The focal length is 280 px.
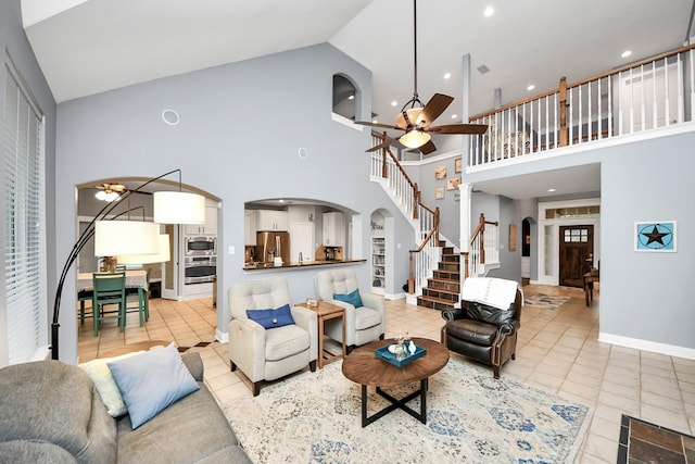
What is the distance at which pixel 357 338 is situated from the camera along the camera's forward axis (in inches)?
140

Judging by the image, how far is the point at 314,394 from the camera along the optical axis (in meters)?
2.65

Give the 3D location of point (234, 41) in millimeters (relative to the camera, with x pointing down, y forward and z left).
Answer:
(-2335, 3477, 1395)

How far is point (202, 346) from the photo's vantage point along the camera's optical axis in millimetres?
3881

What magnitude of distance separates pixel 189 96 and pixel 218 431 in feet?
12.5

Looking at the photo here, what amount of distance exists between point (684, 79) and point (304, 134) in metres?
6.31

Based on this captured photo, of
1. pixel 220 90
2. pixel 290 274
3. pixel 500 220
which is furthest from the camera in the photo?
pixel 500 220

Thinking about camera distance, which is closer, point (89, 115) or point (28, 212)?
point (28, 212)

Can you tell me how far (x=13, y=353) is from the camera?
1.83 m

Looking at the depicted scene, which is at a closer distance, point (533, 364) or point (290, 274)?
point (533, 364)

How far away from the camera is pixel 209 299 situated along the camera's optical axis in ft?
22.1

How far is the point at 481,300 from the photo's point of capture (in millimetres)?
3523

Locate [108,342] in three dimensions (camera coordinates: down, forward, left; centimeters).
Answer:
(157, 401, 339)

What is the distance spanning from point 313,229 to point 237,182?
4254 mm

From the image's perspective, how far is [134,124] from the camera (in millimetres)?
3250

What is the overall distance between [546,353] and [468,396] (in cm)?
172

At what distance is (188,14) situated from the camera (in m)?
2.54

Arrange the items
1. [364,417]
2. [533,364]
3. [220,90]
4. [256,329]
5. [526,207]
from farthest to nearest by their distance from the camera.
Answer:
[526,207] → [220,90] → [533,364] → [256,329] → [364,417]

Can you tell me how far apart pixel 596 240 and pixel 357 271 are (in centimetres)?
715

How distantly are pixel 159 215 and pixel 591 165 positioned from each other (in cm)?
545

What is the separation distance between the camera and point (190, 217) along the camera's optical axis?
223 cm

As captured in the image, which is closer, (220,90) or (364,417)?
(364,417)

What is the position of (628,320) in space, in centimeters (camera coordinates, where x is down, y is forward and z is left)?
(118, 381, -378)
